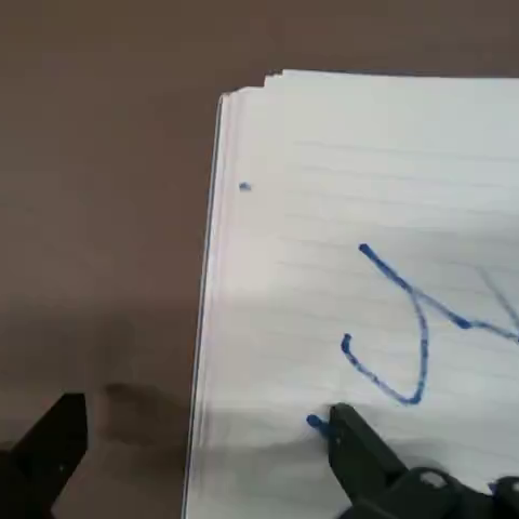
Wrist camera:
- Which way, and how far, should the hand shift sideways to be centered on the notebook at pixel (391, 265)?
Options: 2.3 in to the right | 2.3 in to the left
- 2.3 in to the right
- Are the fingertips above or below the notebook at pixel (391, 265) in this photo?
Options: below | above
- below
